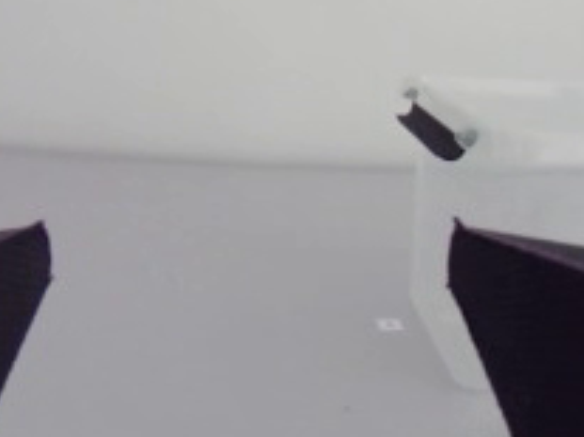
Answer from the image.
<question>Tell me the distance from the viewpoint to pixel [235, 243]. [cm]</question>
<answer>I'd say 58.7 cm.</answer>
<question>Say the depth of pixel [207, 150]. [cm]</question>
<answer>Maybe 80.3 cm.</answer>
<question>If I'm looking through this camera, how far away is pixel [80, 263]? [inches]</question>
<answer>Roughly 20.5 in.</answer>
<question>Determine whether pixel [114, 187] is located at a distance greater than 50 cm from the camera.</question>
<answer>yep</answer>
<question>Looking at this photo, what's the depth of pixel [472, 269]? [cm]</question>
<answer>I'd say 10.2 cm.</answer>
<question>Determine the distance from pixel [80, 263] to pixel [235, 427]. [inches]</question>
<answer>Around 9.1 in.</answer>
